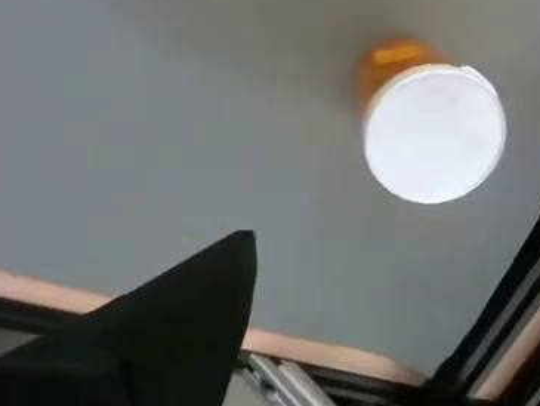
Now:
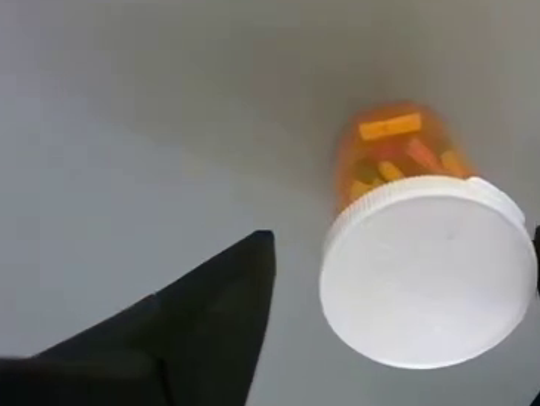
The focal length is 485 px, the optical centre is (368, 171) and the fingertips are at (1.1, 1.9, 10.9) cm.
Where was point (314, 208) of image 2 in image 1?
[339, 120]
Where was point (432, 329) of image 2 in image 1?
[439, 167]
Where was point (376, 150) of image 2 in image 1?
[388, 69]
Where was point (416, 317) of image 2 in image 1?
[429, 164]
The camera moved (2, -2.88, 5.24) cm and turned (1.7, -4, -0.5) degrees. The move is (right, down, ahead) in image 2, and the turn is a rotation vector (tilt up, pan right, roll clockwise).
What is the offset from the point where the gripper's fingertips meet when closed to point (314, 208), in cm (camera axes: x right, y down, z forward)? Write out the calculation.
Match in image 1: (339, 120)
Lens distortion: small
Without the rotation = (339, 120) rotated by (-1.7, 4, 0.5) degrees = (373, 134)
Disparity in y = 134 - 208 = -74 px
Pixels from centre = 134 - 171 = -37 px
Depth = (focal length * move down - pixels from centre * move ahead) / disparity = (485 * (-2.88) - (-37) * 5.24) / (-74) = (-1396.8 - (-193.88)) / (-74) = -1202.92 / (-74) = 16.3 cm
Right of the camera = (x - centre x) * depth / focal length = (314 - 368) * 16.3 / 485 = -1.8 cm
Down from the camera = (y - centre y) * depth / focal length = (208 - 171) * 16.3 / 485 = 1.2 cm
From the fingertips = (right, down, depth) - fingertips = (-1.8, 1.2, 16.3) - (1.1, 1.9, 10.9) = (-2.9, -0.7, 5.4) cm
If I closed now, would that point be between the fingertips? no
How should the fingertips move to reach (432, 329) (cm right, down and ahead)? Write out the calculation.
Match in image 1: (439, 167)
Lens distortion: small
Without the rotation = (439, 167) rotated by (-1.7, 4, 0.5) degrees = (474, 182)
Disparity in y = 182 - 329 = -147 px
Pixels from centre = 182 - 171 = 11 px
Depth = (focal length * move down - pixels from centre * move ahead) / disparity = (485 * (-2.88) - 11 * 5.24) / (-147) = (-1396.8 - 57.64) / (-147) = -1454.44 / (-147) = 9.9 cm
Right of the camera = (x - centre x) * depth / focal length = (432 - 368) * 9.9 / 485 = 1.3 cm
Down from the camera = (y - centre y) * depth / focal length = (329 - 171) * 9.9 / 485 = 3.2 cm
From the fingertips = (right, down, depth) - fingertips = (1.3, 3.2, 9.9) - (1.1, 1.9, 10.9) = (0.2, 1.3, -1.0) cm
If I closed now, would that point be between the fingertips? yes
